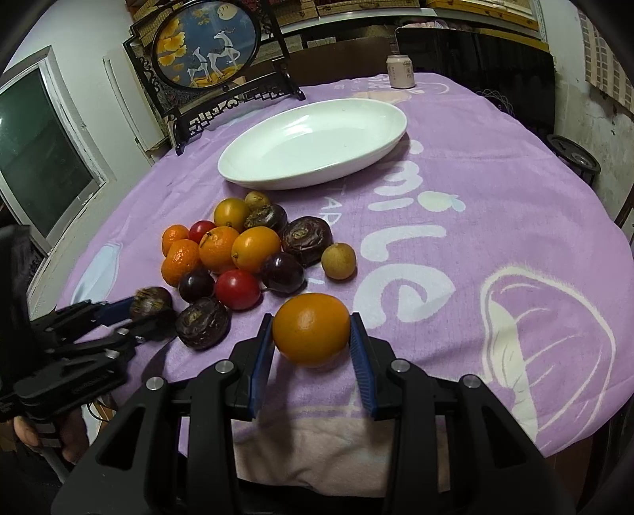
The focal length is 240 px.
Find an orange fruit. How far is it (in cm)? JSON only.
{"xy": [311, 334], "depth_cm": 10.4}
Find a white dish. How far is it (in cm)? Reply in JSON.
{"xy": [313, 145], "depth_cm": 31.2}
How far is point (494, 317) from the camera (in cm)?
11.2
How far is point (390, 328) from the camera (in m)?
0.134
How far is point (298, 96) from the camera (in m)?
0.562
